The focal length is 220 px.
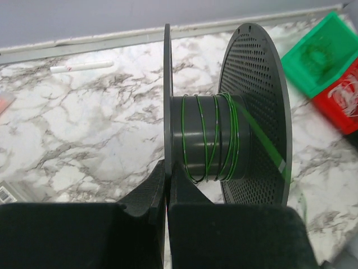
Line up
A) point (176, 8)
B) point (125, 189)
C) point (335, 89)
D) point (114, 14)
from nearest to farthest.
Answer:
point (125, 189), point (114, 14), point (176, 8), point (335, 89)

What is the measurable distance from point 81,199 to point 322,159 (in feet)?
1.789

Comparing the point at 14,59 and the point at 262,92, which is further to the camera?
the point at 14,59

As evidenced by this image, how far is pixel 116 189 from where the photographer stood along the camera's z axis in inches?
16.70

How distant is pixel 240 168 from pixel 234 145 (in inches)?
0.81

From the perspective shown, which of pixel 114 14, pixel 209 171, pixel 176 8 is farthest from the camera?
pixel 176 8

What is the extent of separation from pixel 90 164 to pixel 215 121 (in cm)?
33.0

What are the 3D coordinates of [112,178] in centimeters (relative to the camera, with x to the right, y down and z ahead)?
(-13.0, 8.6, 42.7)

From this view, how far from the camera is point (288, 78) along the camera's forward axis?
0.559m

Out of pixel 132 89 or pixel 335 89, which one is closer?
pixel 132 89

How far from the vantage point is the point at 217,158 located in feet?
0.555

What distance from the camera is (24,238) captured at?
0.030 meters

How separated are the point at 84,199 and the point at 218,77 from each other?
0.387 meters

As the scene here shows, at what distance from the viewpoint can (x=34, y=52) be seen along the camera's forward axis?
460 mm

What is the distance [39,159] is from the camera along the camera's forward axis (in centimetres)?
41.2

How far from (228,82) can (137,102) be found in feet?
0.944

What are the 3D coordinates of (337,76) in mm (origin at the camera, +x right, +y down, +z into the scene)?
(358, -132, 490)

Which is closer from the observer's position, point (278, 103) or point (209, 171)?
point (278, 103)

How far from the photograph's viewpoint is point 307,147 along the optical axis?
0.523 meters

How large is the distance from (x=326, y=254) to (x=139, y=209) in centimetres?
57.3

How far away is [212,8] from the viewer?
20.63 inches

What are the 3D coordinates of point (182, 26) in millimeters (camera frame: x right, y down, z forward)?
(8, -265, 543)

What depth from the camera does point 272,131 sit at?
0.441 feet
